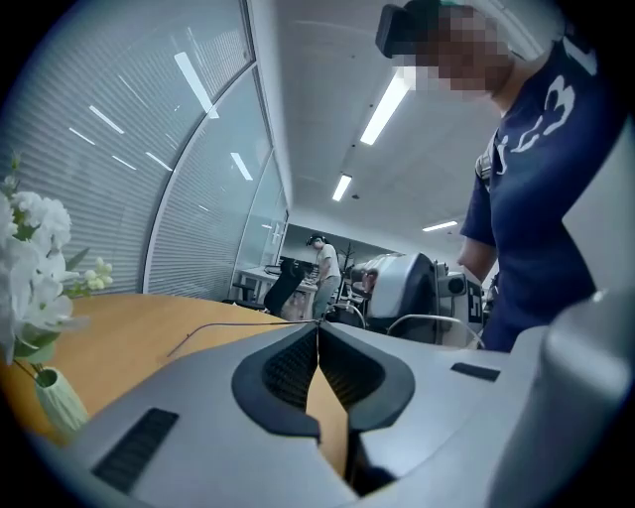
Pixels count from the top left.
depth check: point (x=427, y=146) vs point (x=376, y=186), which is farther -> point (x=376, y=186)
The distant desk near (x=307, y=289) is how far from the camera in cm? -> 186
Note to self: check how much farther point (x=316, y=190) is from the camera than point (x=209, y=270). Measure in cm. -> 371
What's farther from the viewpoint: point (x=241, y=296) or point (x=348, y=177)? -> point (x=348, y=177)
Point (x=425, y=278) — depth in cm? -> 12
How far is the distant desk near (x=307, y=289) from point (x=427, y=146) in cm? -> 359
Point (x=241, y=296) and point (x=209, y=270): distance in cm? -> 101
